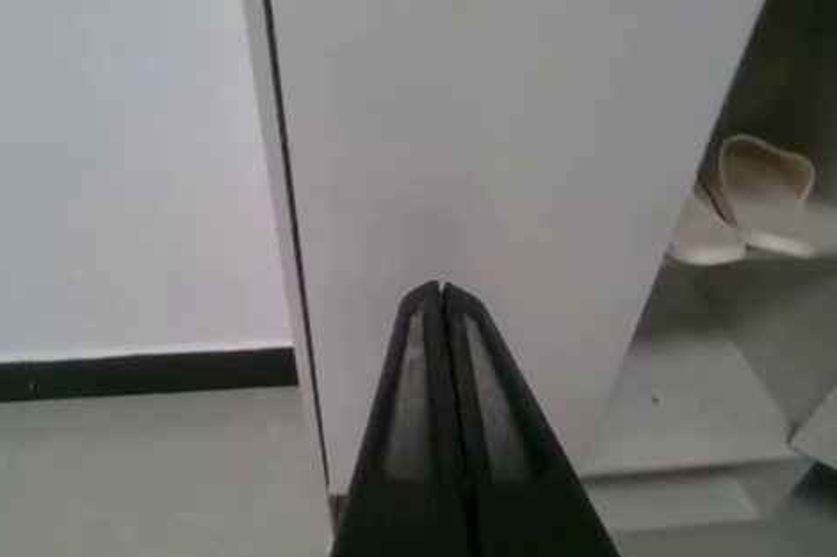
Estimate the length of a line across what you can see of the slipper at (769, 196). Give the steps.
Physical size: about 7.7 cm
Edge pixels: (713, 196), (807, 196)
Apparent size = 807 - 713 = 94 px
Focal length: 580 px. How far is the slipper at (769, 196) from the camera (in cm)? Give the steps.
Distance = focal length * physical size / apparent size = 580 * 7.7 / 94 = 47.5 cm
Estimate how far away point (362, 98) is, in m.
0.257
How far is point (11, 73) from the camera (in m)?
0.469
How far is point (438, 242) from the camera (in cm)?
31.5
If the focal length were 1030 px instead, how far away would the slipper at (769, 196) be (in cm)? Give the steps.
Distance = focal length * physical size / apparent size = 1030 * 7.7 / 94 = 84.4 cm
